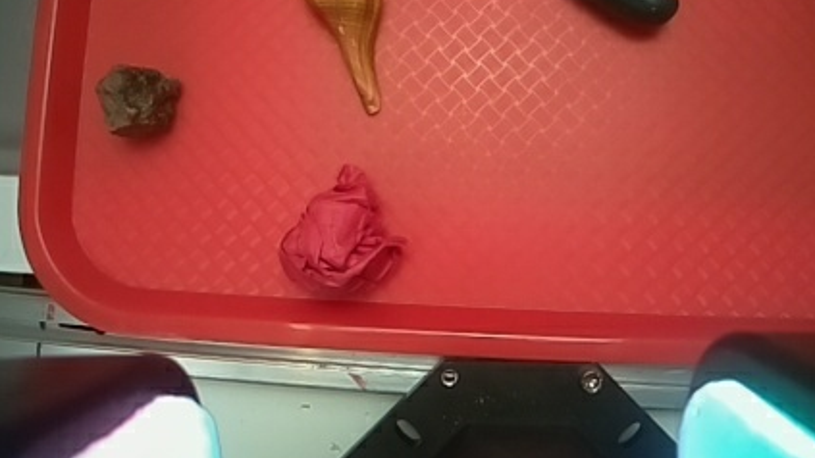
When adding a border on one side to centre the rock, which side gets the border, left or right? -> Left.
After rotating the image 360 degrees, does the red crumpled paper ball appear to the left of the rock? -> No.
